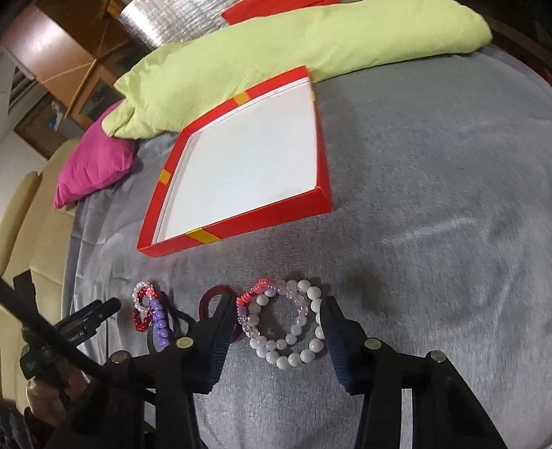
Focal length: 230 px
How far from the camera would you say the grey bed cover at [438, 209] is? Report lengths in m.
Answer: Around 0.138 meters
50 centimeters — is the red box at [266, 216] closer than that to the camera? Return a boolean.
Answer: True
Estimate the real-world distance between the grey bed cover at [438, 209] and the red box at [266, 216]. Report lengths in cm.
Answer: Around 14.0 centimeters
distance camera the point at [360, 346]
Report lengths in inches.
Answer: Around 2.9 inches
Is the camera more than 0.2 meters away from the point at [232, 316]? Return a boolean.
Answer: False
